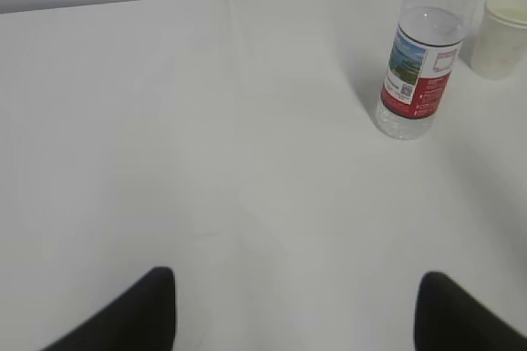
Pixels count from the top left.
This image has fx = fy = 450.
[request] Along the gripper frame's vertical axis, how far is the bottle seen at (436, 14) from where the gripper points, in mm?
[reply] up 64 millimetres
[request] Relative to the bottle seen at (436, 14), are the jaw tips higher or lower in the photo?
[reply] lower
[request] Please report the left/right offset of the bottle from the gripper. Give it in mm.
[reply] right 116 millimetres
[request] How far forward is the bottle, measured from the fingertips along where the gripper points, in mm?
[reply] 301 millimetres
